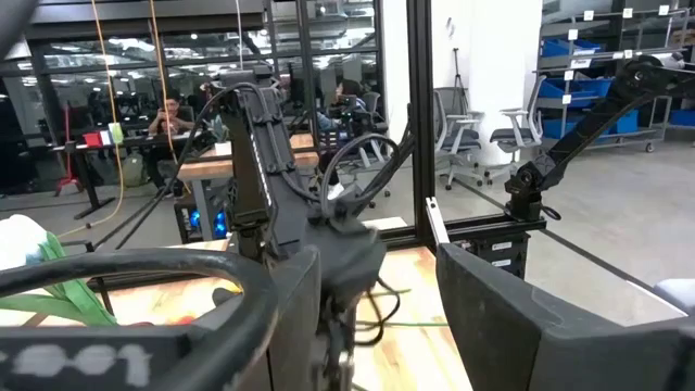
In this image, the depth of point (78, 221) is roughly 11 feet.
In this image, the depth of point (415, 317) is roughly 2 feet.
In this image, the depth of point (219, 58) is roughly 13 feet.
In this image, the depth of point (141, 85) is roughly 13 feet.
